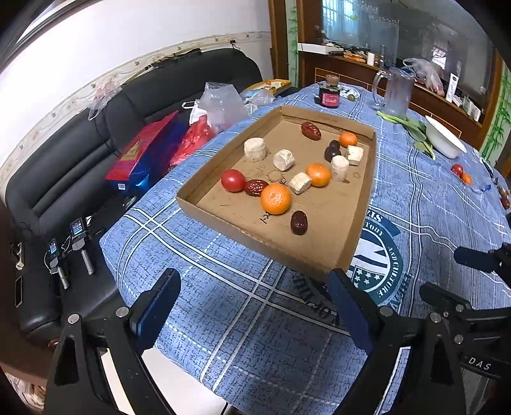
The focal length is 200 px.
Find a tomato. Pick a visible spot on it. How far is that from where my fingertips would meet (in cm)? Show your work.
Where the fingertips would meet: pixel (254, 265), depth ≈ 13.1 cm
Tomato: pixel (233, 179), depth ≈ 24.5 cm
Ahead = object depth - fingertip depth = 24.5 - 13.1 = 11.4 cm
Right of the fingertips ≈ -2.7 cm
Down from the fingertips ≈ -8.0 cm
Distance = √(ahead² + right² + down²) = √(11.4² + (-2.7)² + (-8.0)²) = 14.2 cm
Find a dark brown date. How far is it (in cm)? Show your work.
Pixel: (299, 219)
Edges: (299, 210), (299, 235)
Apparent span = 235 - 210 = 25 px
Physical span ≈ 2.7 cm
Distance = focal length × physical span / apparent span = 200 × 2.7 / 25 = 21.6 cm
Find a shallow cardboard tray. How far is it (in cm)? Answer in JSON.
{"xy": [336, 209], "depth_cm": 23.3}
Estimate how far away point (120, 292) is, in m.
0.184
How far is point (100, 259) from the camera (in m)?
0.572
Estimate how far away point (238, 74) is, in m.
1.041
